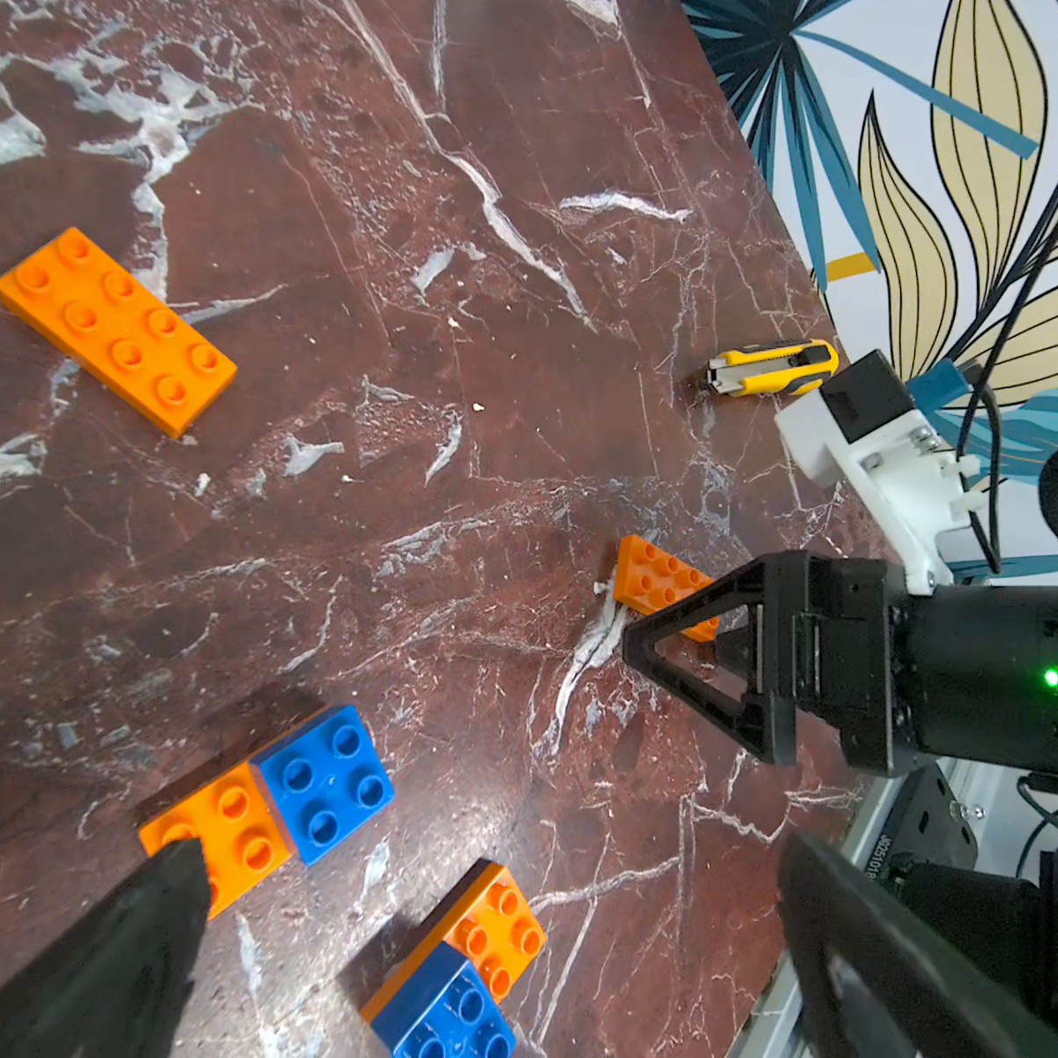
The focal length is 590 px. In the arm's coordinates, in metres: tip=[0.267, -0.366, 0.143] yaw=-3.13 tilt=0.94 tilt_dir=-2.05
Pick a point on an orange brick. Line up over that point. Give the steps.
Orange brick: pixel (72, 292)
Spot straight below the gripper: (308, 807)
Error right in the image ≈ -0.085 m
Error up in the image ≈ 0.145 m
Image right, in the arm's axes = (cos(yaw), sin(yaw)) = (cos(-3.13), sin(-3.13)) = (-1.000, -0.012)
Image up, in the arm's axes = (-sin(yaw), cos(yaw)) = (0.012, -1.000)
Move = error right × image right + error up × image up = -0.085 × (-1.000, -0.012) + 0.145 × (0.012, -1.000) = (0.087, -0.144) m
Target = tip + move = (0.267, -0.366) + (0.087, -0.144) = (0.354, -0.510) m
Distance to move = √(0.087² + (-0.144)²) = 0.168 m
Lined up before the move (within 0.02 m)? 0.168 ≥ 0.02, so no
